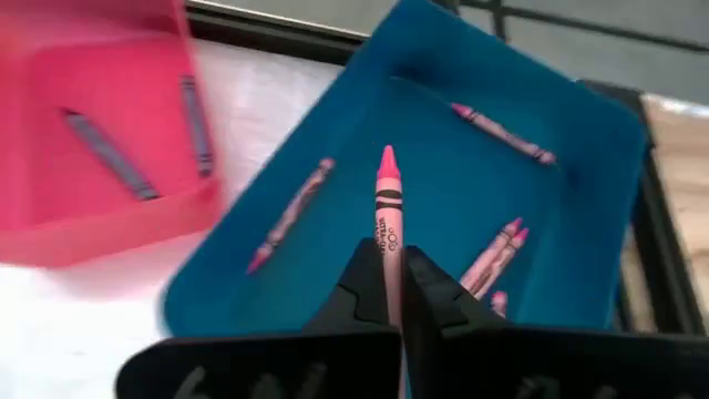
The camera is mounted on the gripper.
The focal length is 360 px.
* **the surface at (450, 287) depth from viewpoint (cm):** 7.5
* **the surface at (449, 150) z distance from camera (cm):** 28.0
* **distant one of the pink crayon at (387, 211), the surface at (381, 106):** surface at (381, 106)
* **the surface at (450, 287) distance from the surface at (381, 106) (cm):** 23.5
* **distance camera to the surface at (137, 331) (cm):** 20.0
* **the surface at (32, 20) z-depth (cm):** 25.1
